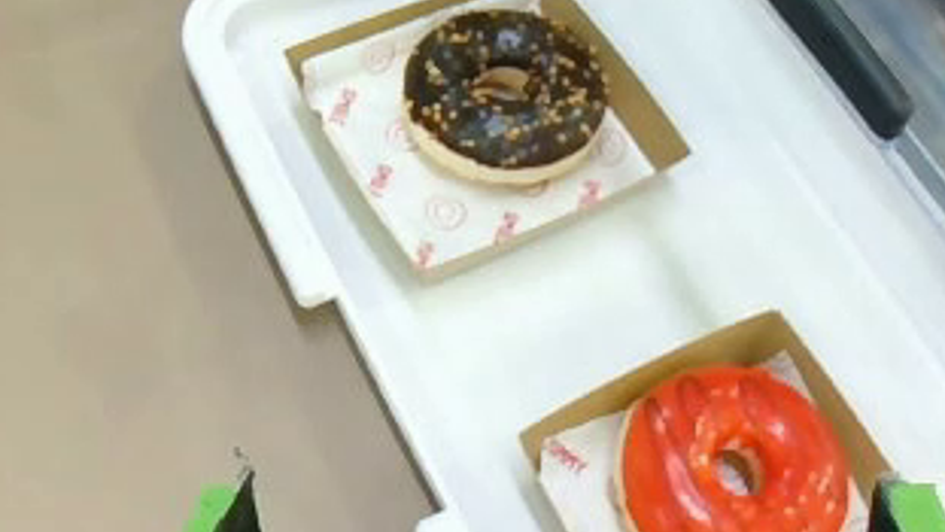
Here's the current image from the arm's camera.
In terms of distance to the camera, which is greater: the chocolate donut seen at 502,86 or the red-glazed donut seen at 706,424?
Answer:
chocolate donut
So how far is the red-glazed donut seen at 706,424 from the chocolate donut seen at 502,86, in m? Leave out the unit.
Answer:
0.179
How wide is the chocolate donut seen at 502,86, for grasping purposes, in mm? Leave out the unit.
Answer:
90
